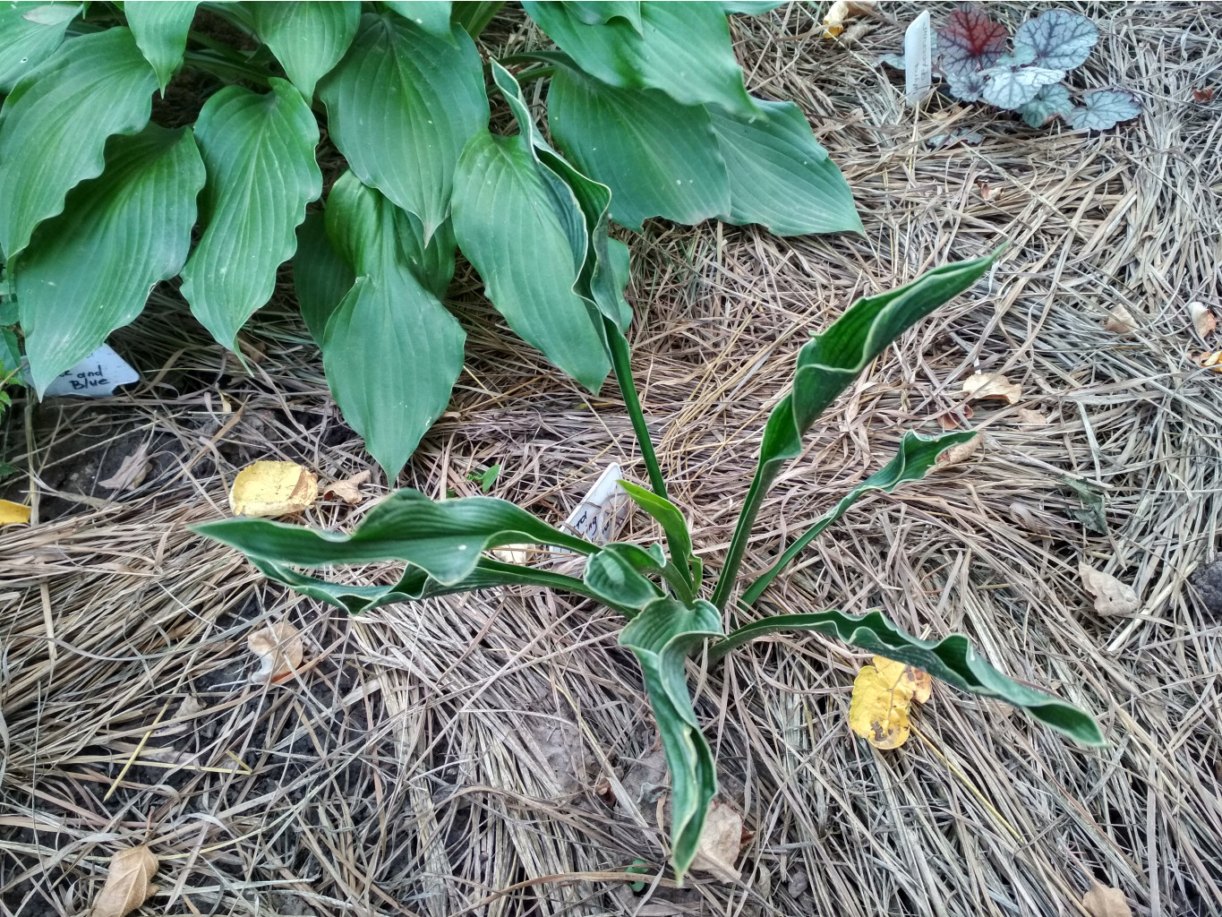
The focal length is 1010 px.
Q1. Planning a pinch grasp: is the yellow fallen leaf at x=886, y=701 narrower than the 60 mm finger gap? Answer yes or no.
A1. yes

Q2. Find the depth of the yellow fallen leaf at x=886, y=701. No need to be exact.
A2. roughly 0.57 m

